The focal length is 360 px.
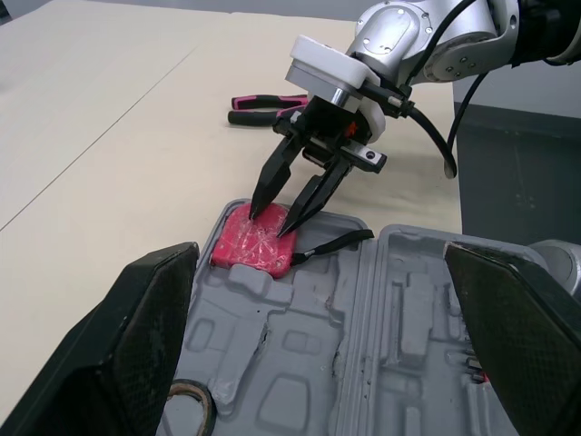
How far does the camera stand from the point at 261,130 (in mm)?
408

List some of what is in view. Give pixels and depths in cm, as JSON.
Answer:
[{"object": "pink tape measure", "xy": [241, 248], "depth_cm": 26.9}]

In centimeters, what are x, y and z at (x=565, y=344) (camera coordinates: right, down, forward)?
(4.5, 2.1, 5.9)

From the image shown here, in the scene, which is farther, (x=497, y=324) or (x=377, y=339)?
(x=377, y=339)

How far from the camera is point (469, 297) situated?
89 millimetres

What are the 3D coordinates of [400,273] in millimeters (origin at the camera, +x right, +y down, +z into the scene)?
(77, 41, 262)

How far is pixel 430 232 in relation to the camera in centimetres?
27.7

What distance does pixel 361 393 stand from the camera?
0.202m

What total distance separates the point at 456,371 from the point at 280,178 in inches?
6.92

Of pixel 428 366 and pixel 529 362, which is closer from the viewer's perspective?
pixel 529 362

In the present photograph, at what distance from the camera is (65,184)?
35.3 cm

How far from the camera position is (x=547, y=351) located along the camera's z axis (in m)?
0.063

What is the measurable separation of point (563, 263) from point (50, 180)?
0.507m

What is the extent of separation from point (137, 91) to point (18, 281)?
29.6 cm

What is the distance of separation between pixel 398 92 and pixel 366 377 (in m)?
0.198

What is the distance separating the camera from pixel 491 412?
196mm

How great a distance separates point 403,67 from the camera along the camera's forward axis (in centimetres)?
26.3
